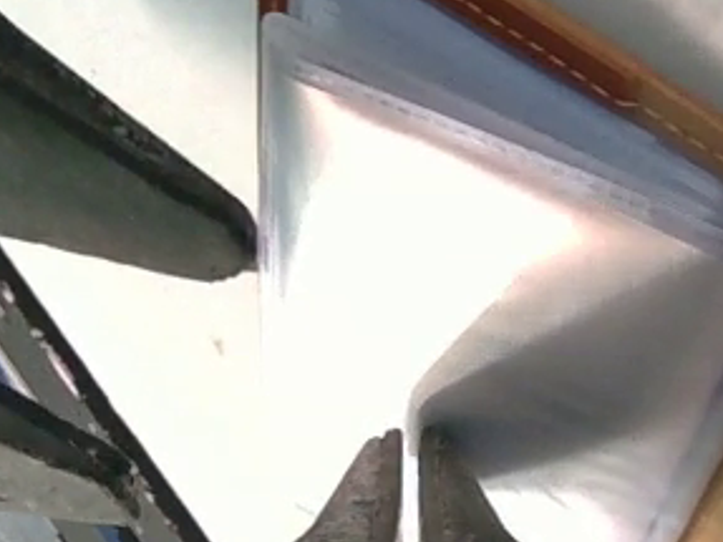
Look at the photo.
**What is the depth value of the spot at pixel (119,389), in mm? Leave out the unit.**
298

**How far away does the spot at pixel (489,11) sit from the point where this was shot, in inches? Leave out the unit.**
4.8

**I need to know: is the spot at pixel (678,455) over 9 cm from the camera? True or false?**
true

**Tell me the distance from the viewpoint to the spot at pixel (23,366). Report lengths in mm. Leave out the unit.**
355

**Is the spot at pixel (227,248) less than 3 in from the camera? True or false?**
false

